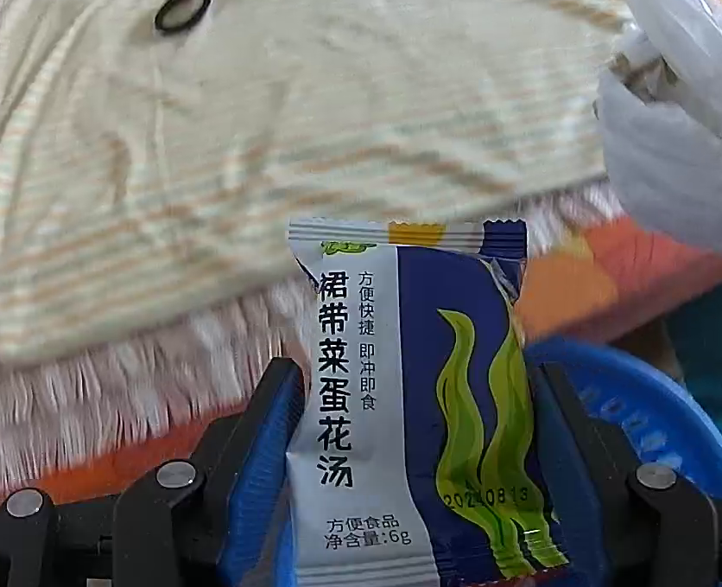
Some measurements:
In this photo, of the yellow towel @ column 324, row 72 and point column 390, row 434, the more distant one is the yellow towel @ column 324, row 72.
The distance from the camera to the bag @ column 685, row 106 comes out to 11 cm.
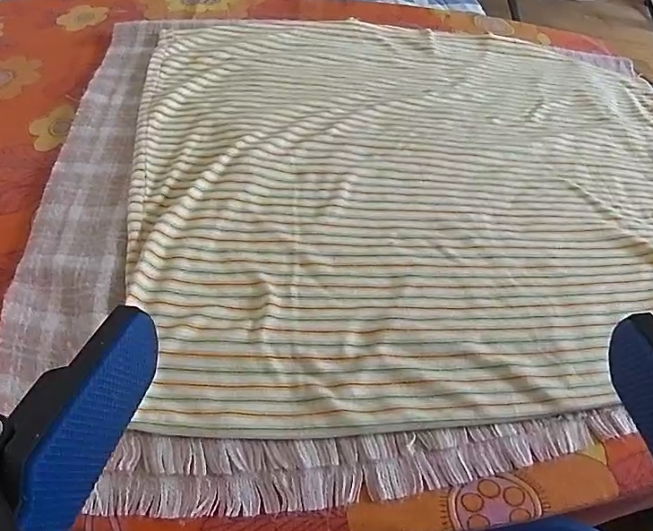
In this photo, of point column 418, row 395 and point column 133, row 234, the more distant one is point column 133, row 234.
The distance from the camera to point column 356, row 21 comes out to 59 cm.
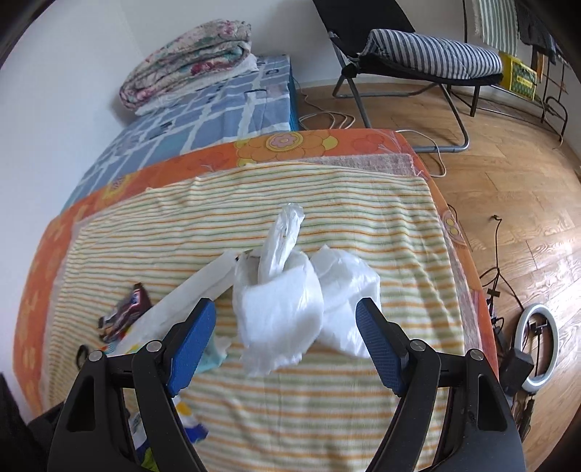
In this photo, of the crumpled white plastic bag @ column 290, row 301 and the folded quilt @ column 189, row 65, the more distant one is the folded quilt.
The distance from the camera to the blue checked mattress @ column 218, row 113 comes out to 53 cm.
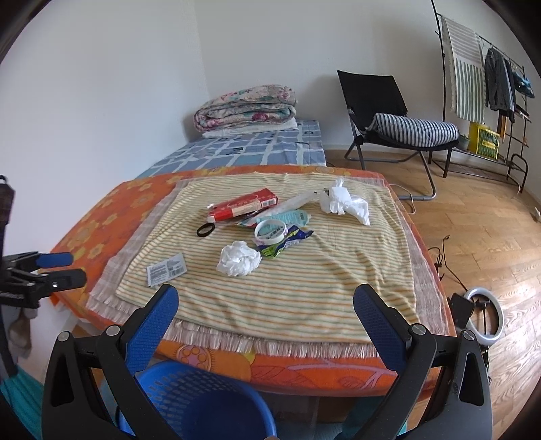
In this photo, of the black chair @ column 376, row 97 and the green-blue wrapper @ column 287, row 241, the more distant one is the black chair.
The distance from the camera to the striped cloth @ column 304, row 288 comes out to 29 cm.
